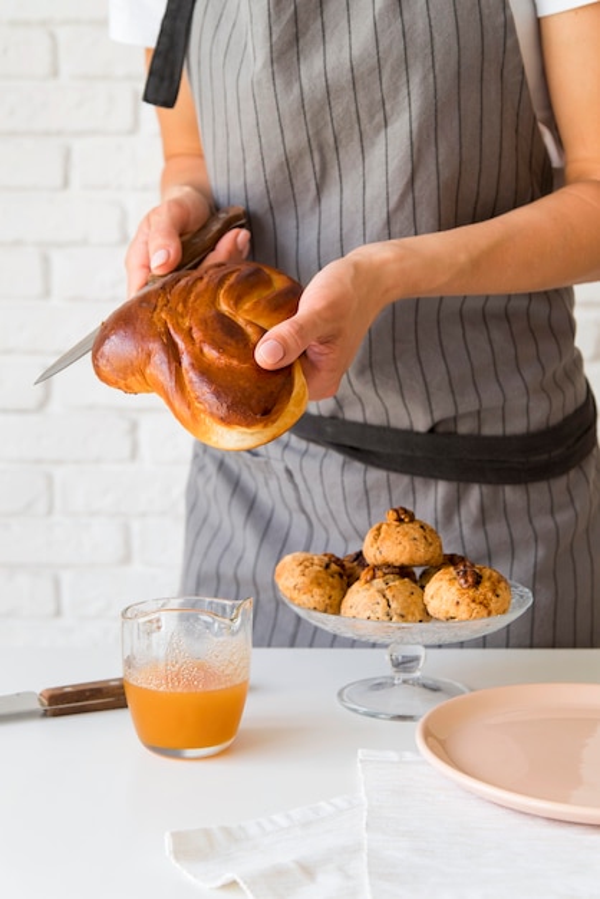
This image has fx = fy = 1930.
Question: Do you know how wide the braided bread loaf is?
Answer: 0.17 meters

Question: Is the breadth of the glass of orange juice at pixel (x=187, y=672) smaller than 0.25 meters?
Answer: Yes

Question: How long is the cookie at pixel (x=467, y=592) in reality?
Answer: 0.07 meters

